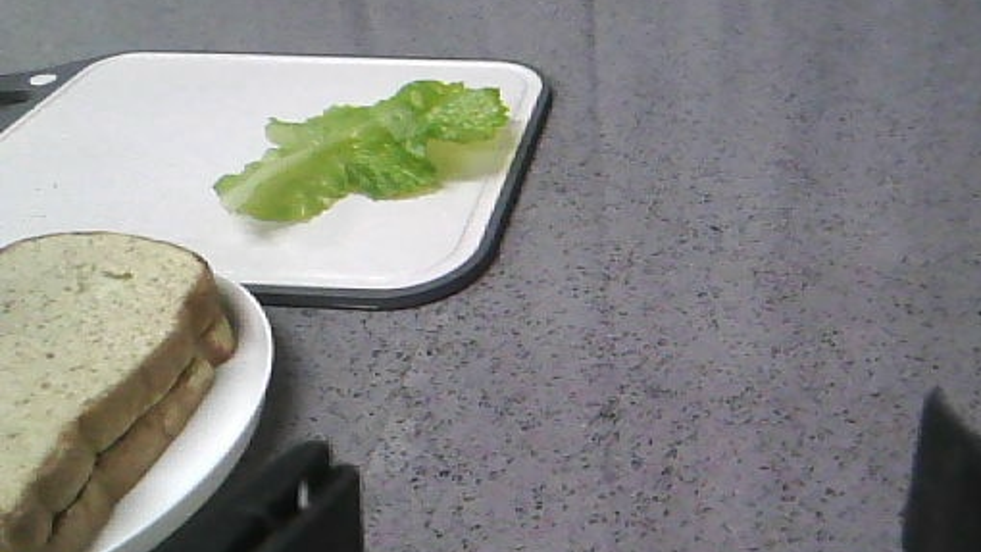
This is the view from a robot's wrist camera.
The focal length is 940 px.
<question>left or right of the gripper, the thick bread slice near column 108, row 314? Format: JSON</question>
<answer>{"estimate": "left"}</answer>
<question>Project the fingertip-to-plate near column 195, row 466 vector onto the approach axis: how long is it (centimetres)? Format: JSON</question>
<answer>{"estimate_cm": 19.0}</answer>
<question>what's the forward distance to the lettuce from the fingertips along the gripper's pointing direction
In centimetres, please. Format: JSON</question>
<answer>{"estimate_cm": 36.9}</answer>
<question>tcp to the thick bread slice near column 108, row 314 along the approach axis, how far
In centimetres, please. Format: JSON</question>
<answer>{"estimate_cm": 22.2}</answer>
